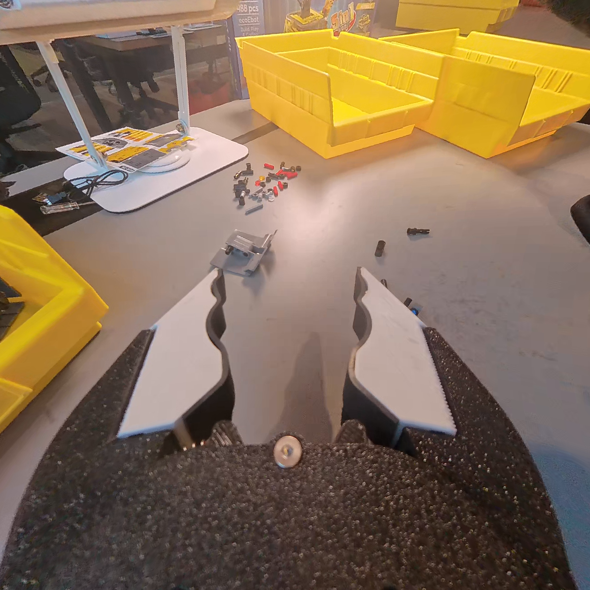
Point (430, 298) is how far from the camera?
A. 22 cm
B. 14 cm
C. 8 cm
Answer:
A
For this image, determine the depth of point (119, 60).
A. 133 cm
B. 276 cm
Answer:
A
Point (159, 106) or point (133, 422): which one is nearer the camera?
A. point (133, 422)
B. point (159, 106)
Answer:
A
